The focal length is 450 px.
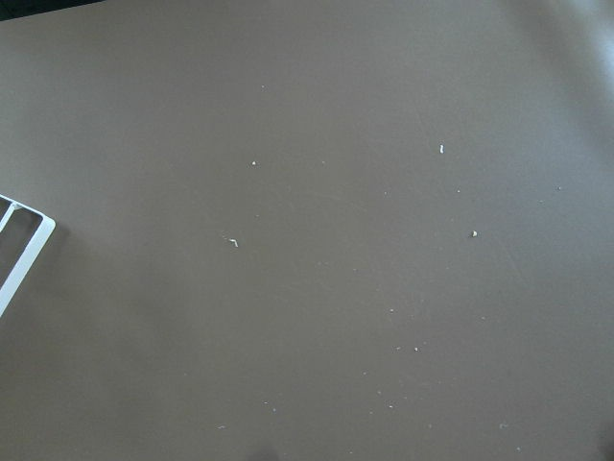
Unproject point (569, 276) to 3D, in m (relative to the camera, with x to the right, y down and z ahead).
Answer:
(0.193, 0.032, 0.328)

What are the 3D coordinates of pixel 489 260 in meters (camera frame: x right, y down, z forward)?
(0.134, 0.020, 0.329)

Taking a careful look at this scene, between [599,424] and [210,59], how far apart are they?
0.40m

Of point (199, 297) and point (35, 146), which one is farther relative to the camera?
point (35, 146)

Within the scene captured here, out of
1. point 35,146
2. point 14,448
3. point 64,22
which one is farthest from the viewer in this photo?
point 64,22

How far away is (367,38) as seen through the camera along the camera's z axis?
378 millimetres

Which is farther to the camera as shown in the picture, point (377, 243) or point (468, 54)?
point (468, 54)

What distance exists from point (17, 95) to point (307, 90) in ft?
0.75

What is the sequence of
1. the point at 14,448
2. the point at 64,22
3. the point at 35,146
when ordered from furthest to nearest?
the point at 64,22, the point at 35,146, the point at 14,448

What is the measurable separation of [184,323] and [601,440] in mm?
293

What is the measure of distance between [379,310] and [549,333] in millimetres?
122

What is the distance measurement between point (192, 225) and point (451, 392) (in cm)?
21.6

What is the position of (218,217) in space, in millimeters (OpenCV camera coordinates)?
(-66, -11, 330)

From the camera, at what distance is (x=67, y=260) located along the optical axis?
0.32m

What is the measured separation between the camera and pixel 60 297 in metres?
0.31

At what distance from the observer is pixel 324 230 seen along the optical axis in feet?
1.08

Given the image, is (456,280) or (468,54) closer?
(456,280)

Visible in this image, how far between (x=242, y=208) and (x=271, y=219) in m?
0.02

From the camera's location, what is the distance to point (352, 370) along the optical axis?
11.97 inches

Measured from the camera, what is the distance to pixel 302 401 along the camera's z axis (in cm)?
29.7

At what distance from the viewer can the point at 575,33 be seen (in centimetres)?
38.8

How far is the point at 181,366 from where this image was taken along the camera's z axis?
0.30 metres

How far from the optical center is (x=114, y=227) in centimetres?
32.4
